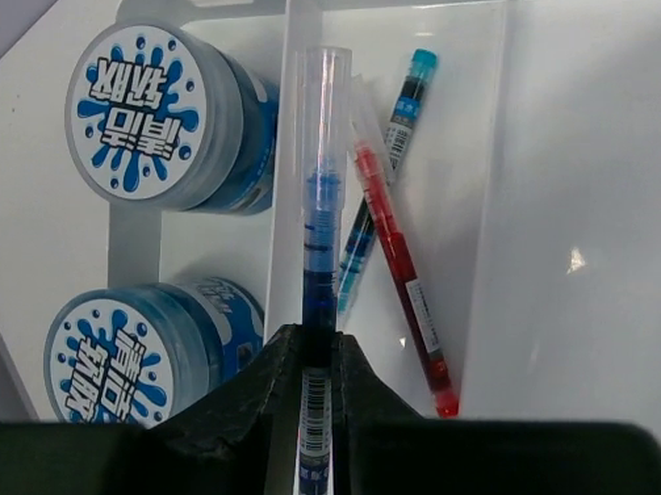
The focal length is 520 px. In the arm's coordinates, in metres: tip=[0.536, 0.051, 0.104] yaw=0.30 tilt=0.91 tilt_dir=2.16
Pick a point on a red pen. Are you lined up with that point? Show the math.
Red pen: at (404, 276)
Spot straight below the gripper: (387, 322)
Offset right in the picture ≈ 0.010 m
Offset up in the picture ≈ 0.019 m
Picture right, in the arm's axes = (cos(yaw), sin(yaw)) = (cos(0.30), sin(0.30)) = (0.955, 0.296)
Picture up, in the arm's axes = (-sin(yaw), cos(yaw)) = (-0.296, 0.955)
Move = offset right * picture right + offset up * picture up = 0.010 * (0.955, 0.296) + 0.019 * (-0.296, 0.955) = (0.004, 0.021) m
Target = tip + move = (0.536, 0.051) + (0.004, 0.021) = (0.540, 0.072) m
Length of the move = sqrt(0.004^2 + 0.021^2) = 0.021 m
Lined up (within 0.02 m)? 0.021 >= 0.02, so no
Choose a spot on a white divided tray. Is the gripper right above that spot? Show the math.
White divided tray: at (601, 230)
Spot straight below the gripper: (387, 322)
Offset right in the picture ≈ 0.083 m
Offset up in the picture ≈ 0.037 m
Picture right, in the arm's axes = (cos(yaw), sin(yaw)) = (cos(0.30), sin(0.30)) = (0.955, 0.296)
Picture up, in the arm's axes = (-sin(yaw), cos(yaw)) = (-0.296, 0.955)
Move = offset right * picture right + offset up * picture up = 0.083 * (0.955, 0.296) + 0.037 * (-0.296, 0.955) = (0.068, 0.060) m
Target = tip + move = (0.536, 0.051) + (0.068, 0.060) = (0.604, 0.111) m
Length of the move = sqrt(0.068^2 + 0.060^2) = 0.091 m
Lined up (within 0.02 m)? 0.091 >= 0.02, so no
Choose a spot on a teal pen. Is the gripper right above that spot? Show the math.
Teal pen: at (393, 131)
Spot straight below the gripper: (387, 322)
Offset right in the picture ≈ 0.004 m
Offset up in the picture ≈ 0.078 m
Picture right, in the arm's axes = (cos(yaw), sin(yaw)) = (cos(0.30), sin(0.30)) = (0.955, 0.296)
Picture up, in the arm's axes = (-sin(yaw), cos(yaw)) = (-0.296, 0.955)
Move = offset right * picture right + offset up * picture up = 0.004 * (0.955, 0.296) + 0.078 * (-0.296, 0.955) = (-0.019, 0.076) m
Target = tip + move = (0.536, 0.051) + (-0.019, 0.076) = (0.517, 0.127) m
Length of the move = sqrt((-0.019)^2 + 0.076^2) = 0.078 m
Lined up (within 0.02 m)? 0.078 >= 0.02, so no
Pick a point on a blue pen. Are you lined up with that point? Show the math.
Blue pen: at (321, 204)
Spot straight below the gripper: (387, 322)
Offset right in the picture ≈ 0.007 m (measured parallel to the ground, though from here the point appears left of the landing spot)
Offset up in the picture ≈ 0.037 m
Picture right, in the arm's axes = (cos(yaw), sin(yaw)) = (cos(0.30), sin(0.30)) = (0.955, 0.296)
Picture up, in the arm's axes = (-sin(yaw), cos(yaw)) = (-0.296, 0.955)
Move = offset right * picture right + offset up * picture up = 0.007 * (0.955, 0.296) + 0.037 * (-0.296, 0.955) = (-0.004, 0.037) m
Target = tip + move = (0.536, 0.051) + (-0.004, 0.037) = (0.532, 0.088) m
Length of the move = sqrt((-0.004)^2 + 0.037^2) = 0.037 m
Lined up (within 0.02 m)? 0.037 >= 0.02, so no
